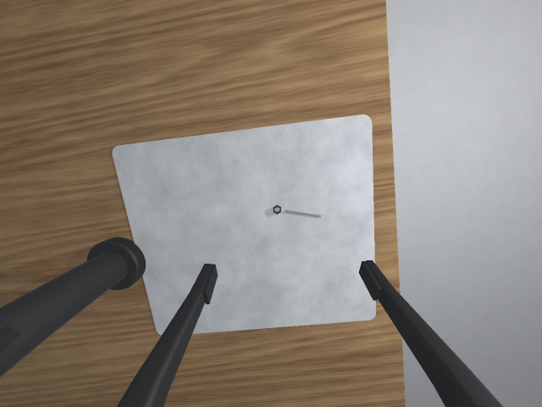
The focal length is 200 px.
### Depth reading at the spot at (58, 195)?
332 mm.

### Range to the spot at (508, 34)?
807 mm.

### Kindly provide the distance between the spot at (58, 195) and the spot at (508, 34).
1573 mm.

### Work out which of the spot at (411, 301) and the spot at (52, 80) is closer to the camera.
The spot at (52, 80).

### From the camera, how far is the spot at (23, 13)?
284 mm.

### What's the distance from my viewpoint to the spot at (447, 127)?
878 mm.

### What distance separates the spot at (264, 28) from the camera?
279 mm.

